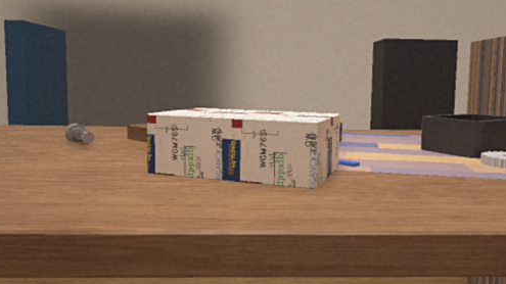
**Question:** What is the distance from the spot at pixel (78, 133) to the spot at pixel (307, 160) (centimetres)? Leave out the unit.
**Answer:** 36

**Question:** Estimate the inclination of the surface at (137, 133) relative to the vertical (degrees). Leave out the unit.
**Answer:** 1

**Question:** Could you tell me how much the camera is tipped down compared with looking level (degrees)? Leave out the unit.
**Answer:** 8

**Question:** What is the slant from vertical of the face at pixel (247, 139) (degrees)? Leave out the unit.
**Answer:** 0

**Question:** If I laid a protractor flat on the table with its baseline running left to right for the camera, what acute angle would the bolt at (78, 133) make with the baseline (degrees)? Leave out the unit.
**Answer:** 54

